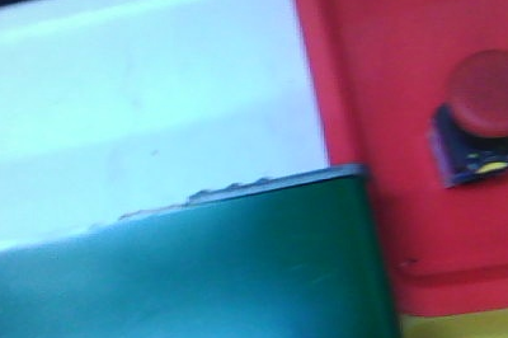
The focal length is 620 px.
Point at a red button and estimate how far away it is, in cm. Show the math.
Location: (493, 87)
Edge pixels: (495, 50), (495, 136)
Span in the image = 136 − 50 = 86 px
Real span ≈ 3.7 cm
Depth = focal length × real span / span in the image = 620 × 3.7 / 86 = 26.7 cm
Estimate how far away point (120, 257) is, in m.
0.278
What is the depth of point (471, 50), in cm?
34.6
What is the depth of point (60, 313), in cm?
27.7
